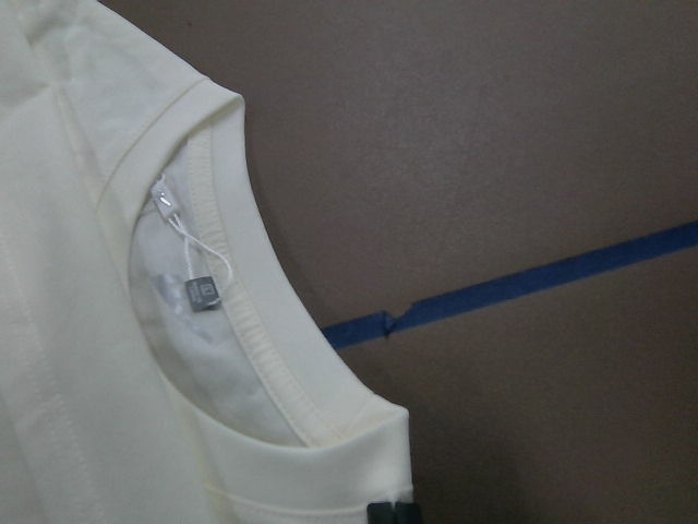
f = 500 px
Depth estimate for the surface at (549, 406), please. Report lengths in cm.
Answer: approximately 19 centimeters
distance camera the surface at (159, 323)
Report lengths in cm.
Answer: approximately 21 centimeters
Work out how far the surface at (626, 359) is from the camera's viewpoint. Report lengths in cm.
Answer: approximately 19 centimeters
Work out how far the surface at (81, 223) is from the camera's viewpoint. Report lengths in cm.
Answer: approximately 23 centimeters
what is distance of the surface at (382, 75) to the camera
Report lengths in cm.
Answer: approximately 25 centimeters
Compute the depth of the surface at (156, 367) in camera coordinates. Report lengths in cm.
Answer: approximately 20 centimeters
